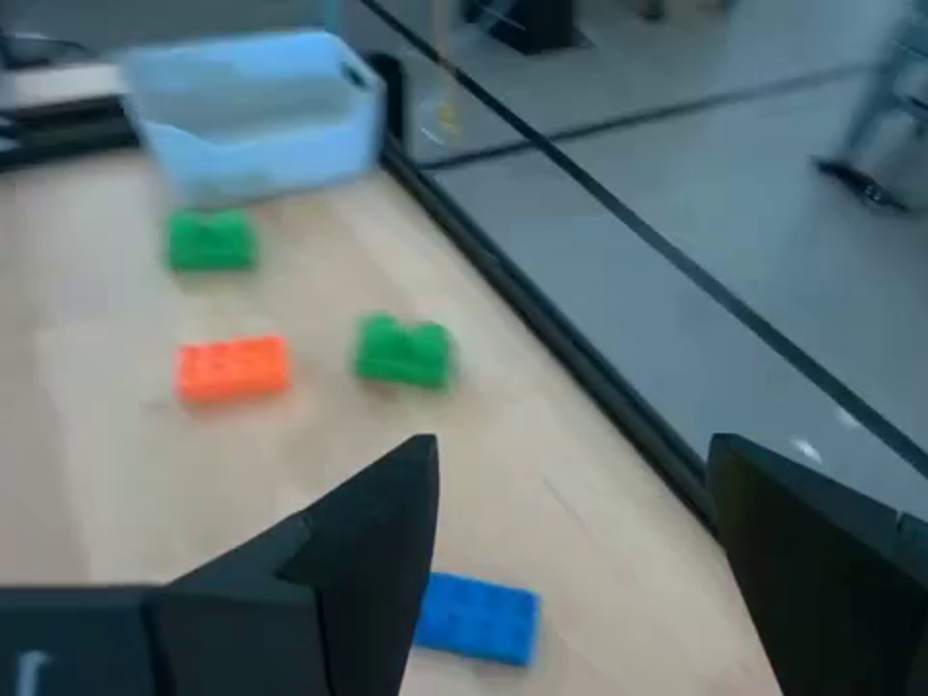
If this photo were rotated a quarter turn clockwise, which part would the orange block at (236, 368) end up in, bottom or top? top
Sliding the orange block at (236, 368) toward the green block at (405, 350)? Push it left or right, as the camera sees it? right
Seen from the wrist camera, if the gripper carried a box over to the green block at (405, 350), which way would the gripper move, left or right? left
